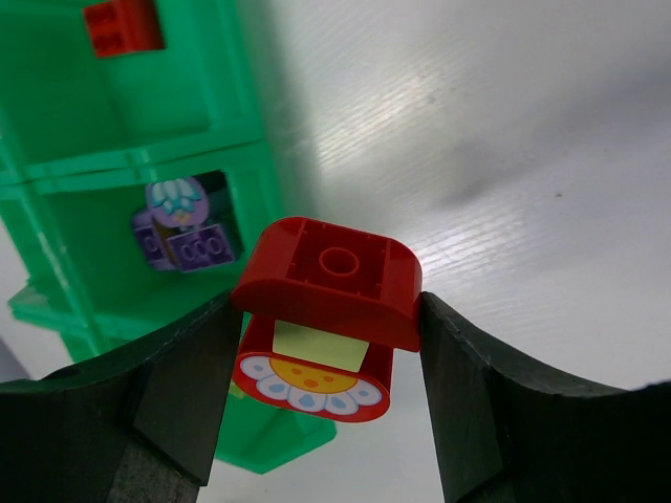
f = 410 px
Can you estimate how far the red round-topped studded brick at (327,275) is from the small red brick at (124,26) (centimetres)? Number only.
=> 25.6
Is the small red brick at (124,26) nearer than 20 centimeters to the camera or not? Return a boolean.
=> false
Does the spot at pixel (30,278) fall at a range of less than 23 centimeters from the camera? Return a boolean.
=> false
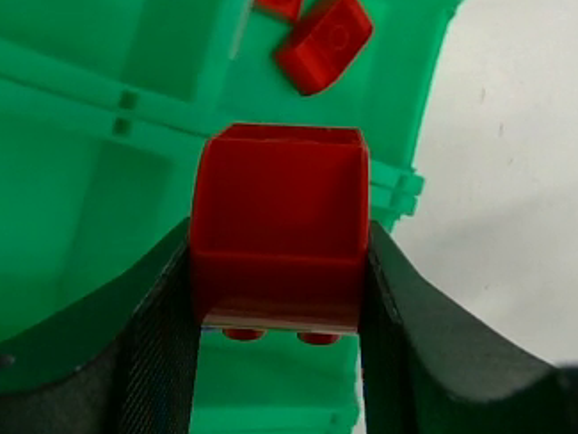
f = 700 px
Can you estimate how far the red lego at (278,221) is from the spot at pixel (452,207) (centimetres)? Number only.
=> 38.8
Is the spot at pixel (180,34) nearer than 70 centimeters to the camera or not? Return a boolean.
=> true
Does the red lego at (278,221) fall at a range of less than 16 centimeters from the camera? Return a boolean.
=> true
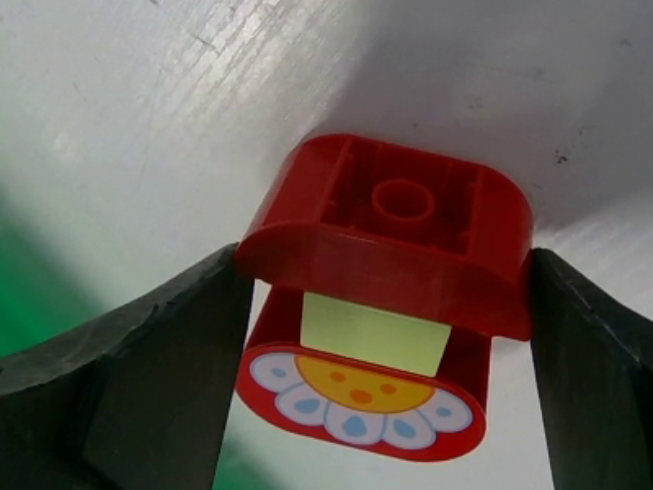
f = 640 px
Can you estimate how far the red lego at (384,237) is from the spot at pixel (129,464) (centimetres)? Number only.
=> 5.8
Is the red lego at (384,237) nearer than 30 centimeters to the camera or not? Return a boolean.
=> true
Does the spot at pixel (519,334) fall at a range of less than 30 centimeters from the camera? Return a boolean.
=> true
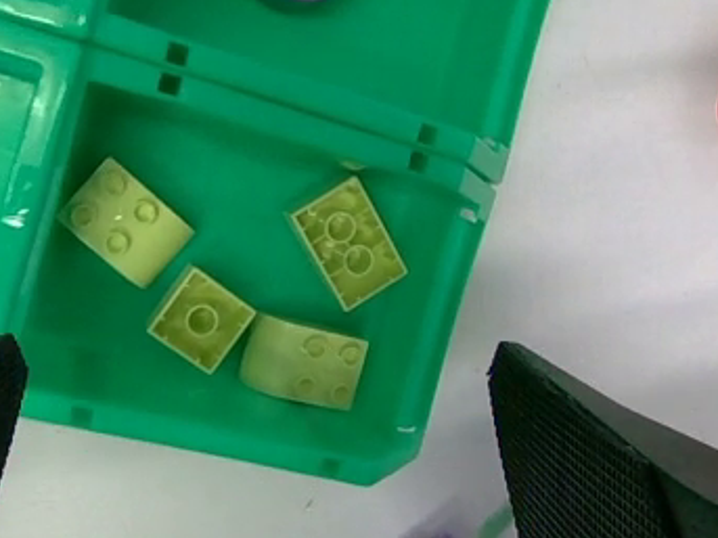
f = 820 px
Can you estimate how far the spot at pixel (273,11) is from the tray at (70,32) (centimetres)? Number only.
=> 11.7
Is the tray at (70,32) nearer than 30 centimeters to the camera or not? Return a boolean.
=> true
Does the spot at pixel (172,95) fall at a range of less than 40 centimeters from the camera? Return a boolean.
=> true
